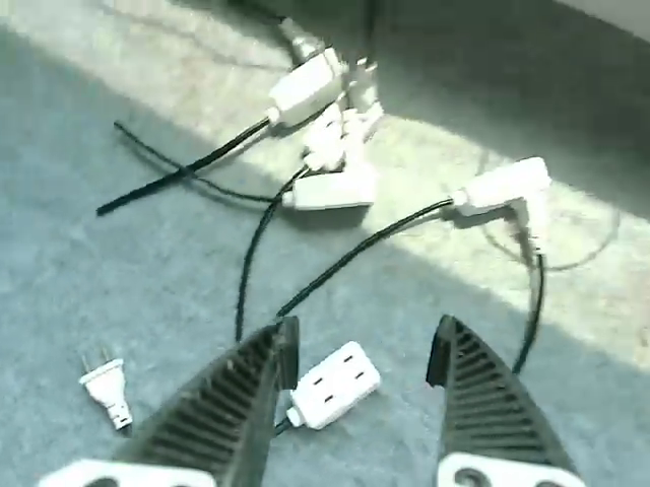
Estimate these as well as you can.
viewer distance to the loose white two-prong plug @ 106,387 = 0.28 metres
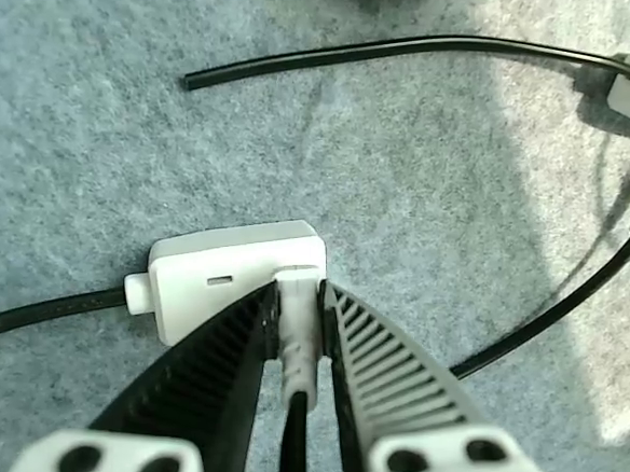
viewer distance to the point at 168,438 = 0.08 metres
